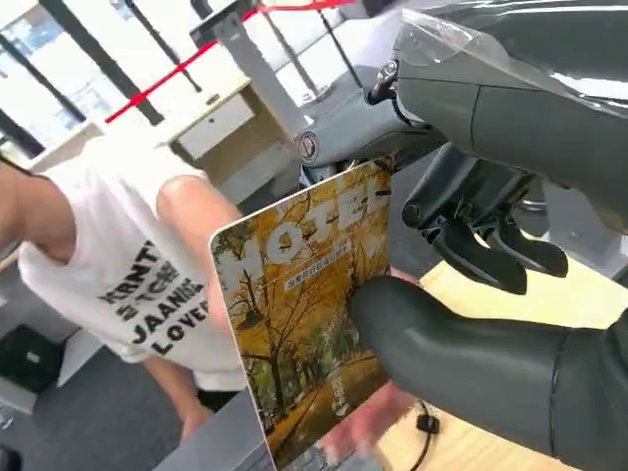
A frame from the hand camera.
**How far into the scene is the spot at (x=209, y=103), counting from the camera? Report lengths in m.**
2.31

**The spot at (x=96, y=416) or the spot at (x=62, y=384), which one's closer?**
spot at (x=96, y=416)

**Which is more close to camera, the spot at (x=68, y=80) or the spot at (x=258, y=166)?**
spot at (x=258, y=166)

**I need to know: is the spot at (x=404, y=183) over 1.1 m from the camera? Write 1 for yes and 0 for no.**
1

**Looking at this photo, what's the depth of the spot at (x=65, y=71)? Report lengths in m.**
3.94

